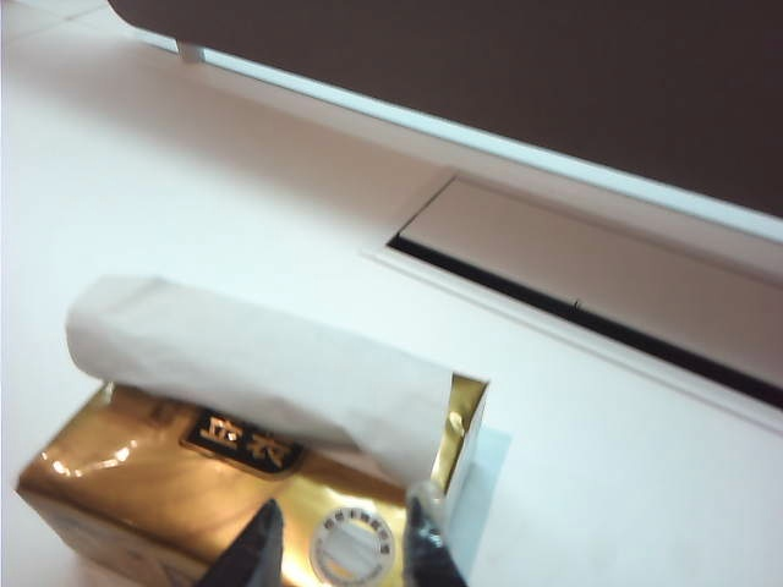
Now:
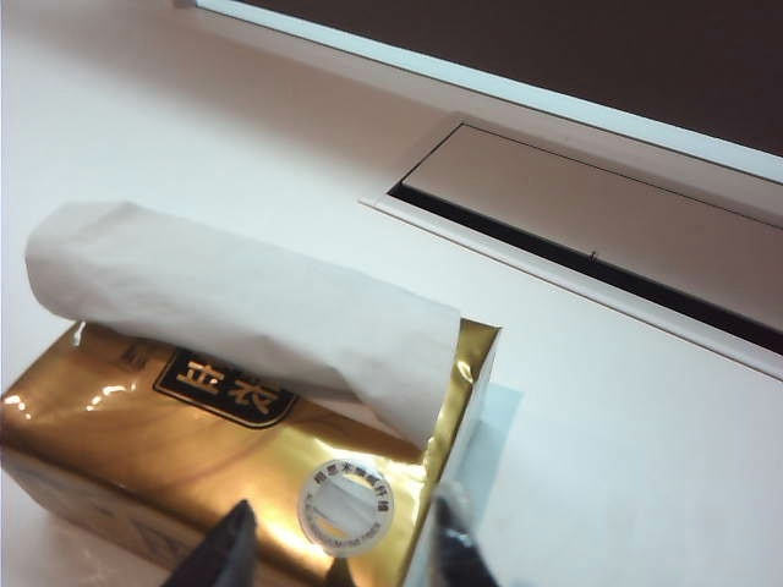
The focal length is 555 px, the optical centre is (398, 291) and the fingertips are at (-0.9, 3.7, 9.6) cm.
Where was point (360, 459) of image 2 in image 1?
[364, 506]
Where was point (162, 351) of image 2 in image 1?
[186, 409]
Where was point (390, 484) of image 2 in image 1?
[391, 529]
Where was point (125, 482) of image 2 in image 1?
[155, 529]
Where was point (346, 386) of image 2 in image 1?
[351, 442]
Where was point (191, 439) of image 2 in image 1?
[214, 490]
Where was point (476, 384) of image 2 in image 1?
[467, 434]
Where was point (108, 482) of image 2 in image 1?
[140, 530]
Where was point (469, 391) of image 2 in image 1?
[460, 443]
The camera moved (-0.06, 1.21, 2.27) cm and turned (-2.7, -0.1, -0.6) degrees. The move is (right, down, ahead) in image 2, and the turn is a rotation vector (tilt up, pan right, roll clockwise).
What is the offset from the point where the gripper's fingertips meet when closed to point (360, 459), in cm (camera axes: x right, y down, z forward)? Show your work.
In image 1: (364, 506)
Lens distortion: small
Without the rotation = (364, 506) rotated by (2.7, 0.1, 0.6) degrees = (363, 476)
Parallax in y = 476 - 459 = 17 px
Pixels from centre = 476 - 291 = 185 px
Depth = (focal length * move down - pixels from centre * move ahead) / parallax = (555 * 1.21 - 185 * 2.27) / 17 = (671.55 - 419.95) / 17 = 251.6 / 17 = 14.8 cm
Right of the camera = (x - centre x) * depth / focal length = (360 - 398) * 14.8 / 555 = -1.0 cm
Down from the camera = (y - centre y) * depth / focal length = (459 - 291) * 14.8 / 555 = 4.5 cm
From the fingertips = (right, down, depth) - fingertips = (-1.0, 4.5, 14.8) - (-0.9, 3.7, 9.6) = (-0.1, 0.8, 5.2) cm
If I closed now, would that point be between the fingertips? no
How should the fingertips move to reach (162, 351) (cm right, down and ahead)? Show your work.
In image 1: (186, 409)
Lens distortion: small
Without the rotation = (186, 409) rotated by (2.7, 0.1, 0.6) degrees = (188, 380)
Parallax in y = 380 - 351 = 29 px
Pixels from centre = 380 - 291 = 89 px
Depth = (focal length * move down - pixels from centre * move ahead) / parallax = (555 * 1.21 - 89 * 2.27) / 29 = (671.55 - 202.03) / 29 = 469.52 / 29 = 16.2 cm
Right of the camera = (x - centre x) * depth / focal length = (162 - 398) * 16.2 / 555 = -6.9 cm
Down from the camera = (y - centre y) * depth / focal length = (351 - 291) * 16.2 / 555 = 1.8 cm
From the fingertips = (right, down, depth) - fingertips = (-6.9, 1.8, 16.2) - (-0.9, 3.7, 9.6) = (-6.0, -1.9, 6.6) cm
If I closed now, would that point be between the fingertips? no
